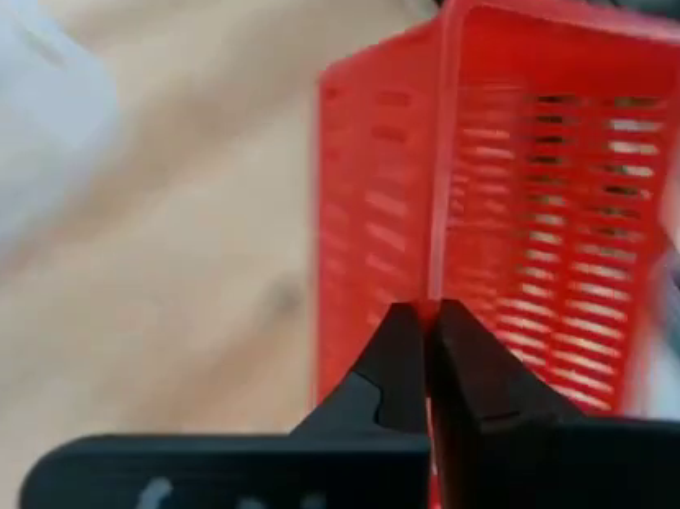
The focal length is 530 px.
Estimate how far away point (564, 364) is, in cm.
18.7
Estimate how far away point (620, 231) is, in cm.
17.0
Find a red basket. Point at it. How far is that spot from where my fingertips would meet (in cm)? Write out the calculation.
Where the fingertips would meet: pixel (406, 327), depth: about 10.9 cm
Red basket: pixel (507, 120), depth: about 18.4 cm
Ahead = object depth - fingertip depth = 18.4 - 10.9 = 7.5 cm
Right of the fingertips: about 4.2 cm
Down from the fingertips: about -5.9 cm
Straight-line distance = sqrt(ahead^2 + right^2 + down^2) = sqrt(7.5^2 + 4.2^2 + (-5.9)^2) = 10.4 cm
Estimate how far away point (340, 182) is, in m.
0.145
